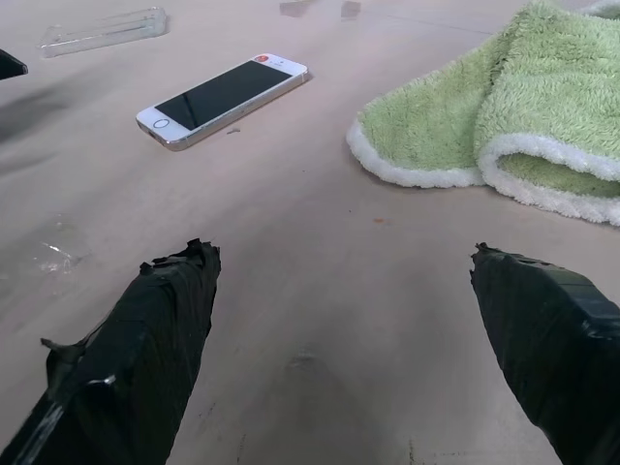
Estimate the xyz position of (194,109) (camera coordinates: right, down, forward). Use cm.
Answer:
(-7.4, -8.0, 25.2)

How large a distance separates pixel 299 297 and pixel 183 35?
0.32 meters

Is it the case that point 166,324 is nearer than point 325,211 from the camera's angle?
Yes

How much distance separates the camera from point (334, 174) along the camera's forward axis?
192 mm

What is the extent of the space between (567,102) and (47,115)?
13.08 inches

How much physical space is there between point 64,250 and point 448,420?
18.0cm

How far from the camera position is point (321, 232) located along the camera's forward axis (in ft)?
0.55

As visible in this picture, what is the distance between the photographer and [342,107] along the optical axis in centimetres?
23.3

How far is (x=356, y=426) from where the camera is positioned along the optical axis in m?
0.11

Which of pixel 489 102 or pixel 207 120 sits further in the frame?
pixel 207 120

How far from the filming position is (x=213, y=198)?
195 millimetres

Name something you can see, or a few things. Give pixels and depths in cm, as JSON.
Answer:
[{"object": "phone", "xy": [221, 99], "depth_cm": 25.8}, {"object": "case", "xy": [105, 30], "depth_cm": 39.7}]

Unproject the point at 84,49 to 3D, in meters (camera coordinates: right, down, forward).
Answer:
(-0.215, -0.176, 0.368)

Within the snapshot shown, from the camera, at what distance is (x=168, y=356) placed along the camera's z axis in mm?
69

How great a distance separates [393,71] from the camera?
253mm

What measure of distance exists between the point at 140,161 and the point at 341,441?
0.19 m

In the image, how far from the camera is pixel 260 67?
282mm

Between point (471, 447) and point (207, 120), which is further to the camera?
point (207, 120)
